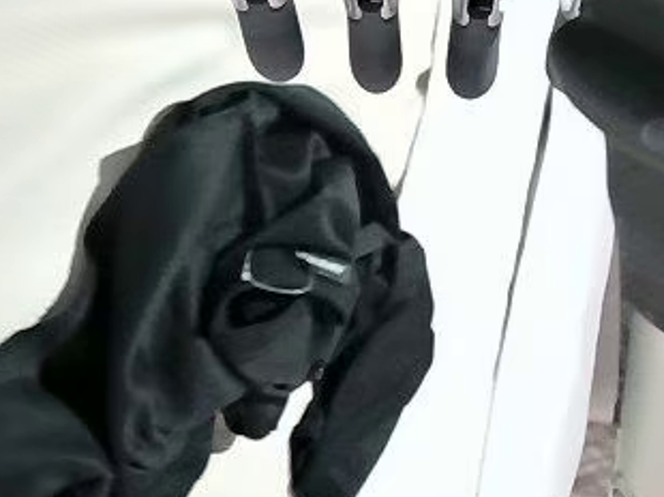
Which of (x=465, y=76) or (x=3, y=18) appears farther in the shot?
(x=3, y=18)

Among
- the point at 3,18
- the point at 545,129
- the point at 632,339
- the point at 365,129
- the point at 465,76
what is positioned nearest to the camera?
the point at 632,339

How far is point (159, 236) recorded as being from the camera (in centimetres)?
30.0

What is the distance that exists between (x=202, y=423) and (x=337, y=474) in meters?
0.157

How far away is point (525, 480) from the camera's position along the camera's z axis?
0.942 m

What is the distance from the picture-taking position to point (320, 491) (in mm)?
470

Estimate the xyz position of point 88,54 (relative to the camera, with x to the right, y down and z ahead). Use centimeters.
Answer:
(-10.2, -8.3, 29.2)

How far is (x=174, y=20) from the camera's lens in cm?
31.8

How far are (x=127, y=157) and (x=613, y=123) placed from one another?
0.910 feet

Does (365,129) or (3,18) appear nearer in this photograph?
(3,18)

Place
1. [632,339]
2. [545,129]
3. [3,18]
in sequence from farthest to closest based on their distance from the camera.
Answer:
[545,129] > [3,18] > [632,339]

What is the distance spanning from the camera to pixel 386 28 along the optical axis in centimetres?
14.9

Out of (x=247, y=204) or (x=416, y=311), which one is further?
(x=416, y=311)

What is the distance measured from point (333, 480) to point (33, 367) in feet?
0.824

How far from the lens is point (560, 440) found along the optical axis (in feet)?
3.391

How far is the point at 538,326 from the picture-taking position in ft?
2.933

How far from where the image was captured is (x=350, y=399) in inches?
18.76

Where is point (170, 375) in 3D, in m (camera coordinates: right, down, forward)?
(-0.072, 0.057, 0.312)

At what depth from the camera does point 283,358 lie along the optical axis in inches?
13.87

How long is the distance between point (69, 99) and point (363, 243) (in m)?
0.188

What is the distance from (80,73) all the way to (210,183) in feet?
0.228

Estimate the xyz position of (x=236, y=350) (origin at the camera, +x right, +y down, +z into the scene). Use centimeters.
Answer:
(-4.5, 4.9, 32.9)
